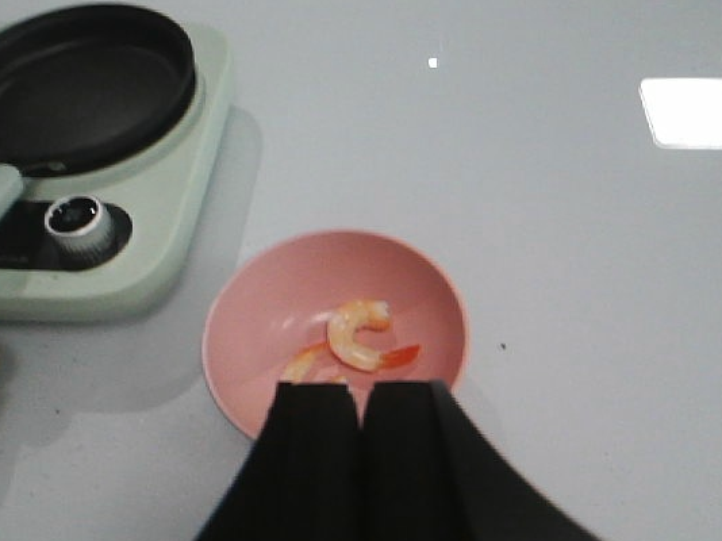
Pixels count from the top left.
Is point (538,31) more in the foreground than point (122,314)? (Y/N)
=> N
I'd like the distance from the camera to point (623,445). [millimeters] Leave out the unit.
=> 357
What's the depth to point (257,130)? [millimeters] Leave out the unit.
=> 511
